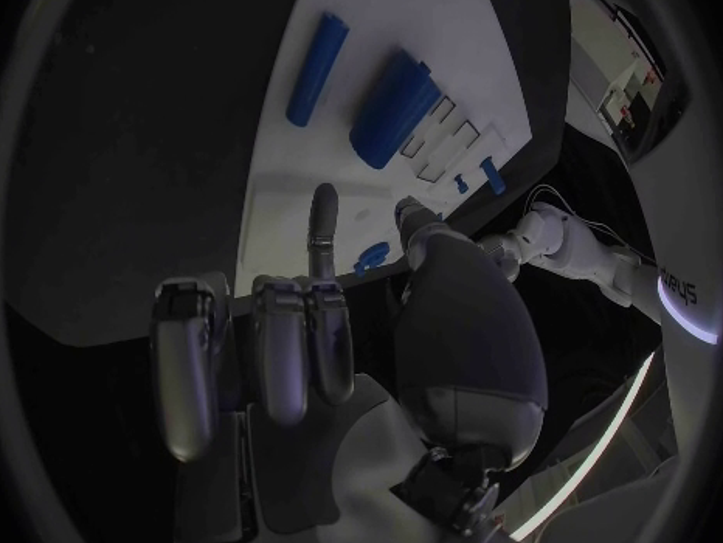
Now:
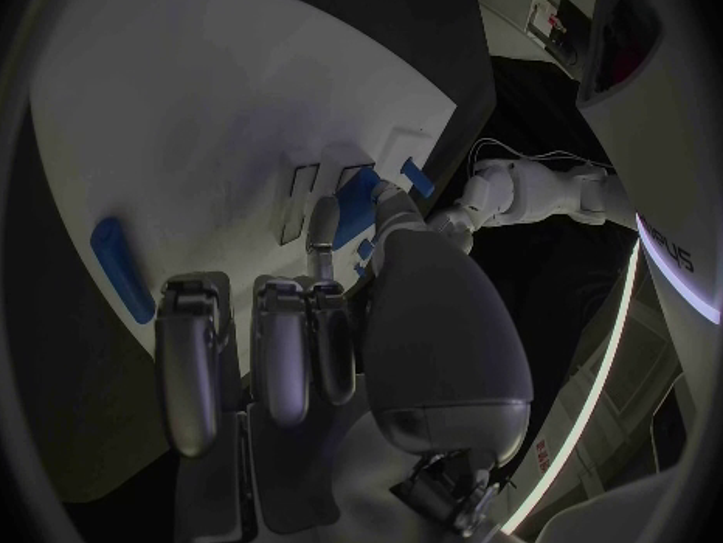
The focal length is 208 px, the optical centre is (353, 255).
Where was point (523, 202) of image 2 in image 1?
[568, 254]
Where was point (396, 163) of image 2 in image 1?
[479, 156]
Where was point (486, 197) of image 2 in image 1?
[539, 233]
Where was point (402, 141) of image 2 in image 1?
[492, 138]
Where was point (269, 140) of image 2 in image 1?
[434, 64]
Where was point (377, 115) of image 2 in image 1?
[487, 102]
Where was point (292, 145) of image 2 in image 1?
[441, 80]
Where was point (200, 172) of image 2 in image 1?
[394, 48]
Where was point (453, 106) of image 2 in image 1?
[530, 135]
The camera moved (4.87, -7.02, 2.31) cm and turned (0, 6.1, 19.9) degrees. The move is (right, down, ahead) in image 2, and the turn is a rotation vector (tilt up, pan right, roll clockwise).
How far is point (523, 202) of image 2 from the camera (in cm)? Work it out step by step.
Match in image 1: (568, 254)
Lens distortion: too large to triangulate
Estimated depth ≈ 33.1 cm
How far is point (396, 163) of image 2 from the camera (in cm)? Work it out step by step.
Match in image 1: (479, 156)
Lens distortion: too large to triangulate
Estimated depth ≈ 21.9 cm
